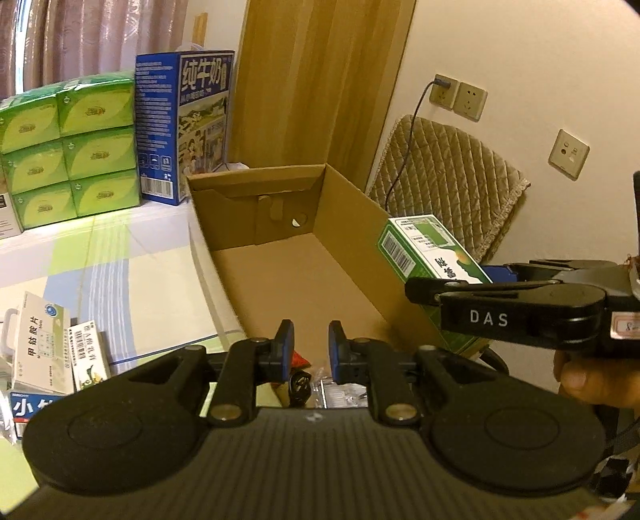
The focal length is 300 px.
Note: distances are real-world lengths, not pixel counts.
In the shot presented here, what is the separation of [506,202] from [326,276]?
17.81 inches

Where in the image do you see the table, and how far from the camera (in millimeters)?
(132,256), 390 millimeters

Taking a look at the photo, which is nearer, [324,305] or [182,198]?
[324,305]

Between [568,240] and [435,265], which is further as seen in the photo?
[568,240]

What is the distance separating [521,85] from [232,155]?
727 mm

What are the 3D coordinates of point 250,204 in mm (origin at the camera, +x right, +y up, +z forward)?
(-90, 71, 411)

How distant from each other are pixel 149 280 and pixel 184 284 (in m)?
0.052

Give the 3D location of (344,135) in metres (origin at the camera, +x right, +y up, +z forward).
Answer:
(0.086, 0.352, 0.828)

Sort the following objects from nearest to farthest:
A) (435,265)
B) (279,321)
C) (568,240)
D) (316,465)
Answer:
1. (316,465)
2. (435,265)
3. (279,321)
4. (568,240)

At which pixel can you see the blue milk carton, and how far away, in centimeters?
(187, 119), 44.7 centimeters

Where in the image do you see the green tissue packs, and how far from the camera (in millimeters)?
(72, 144), 338 millimeters

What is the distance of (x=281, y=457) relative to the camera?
0.155ft

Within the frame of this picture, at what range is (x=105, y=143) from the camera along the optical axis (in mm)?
376

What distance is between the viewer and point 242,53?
0.524 meters

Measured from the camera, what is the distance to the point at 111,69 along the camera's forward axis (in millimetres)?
881

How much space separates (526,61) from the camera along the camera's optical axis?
17.91 inches

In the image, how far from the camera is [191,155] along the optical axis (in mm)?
505

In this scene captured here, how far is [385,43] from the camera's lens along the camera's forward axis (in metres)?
0.681

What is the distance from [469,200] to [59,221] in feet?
2.892

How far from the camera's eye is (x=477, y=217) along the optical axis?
0.629m
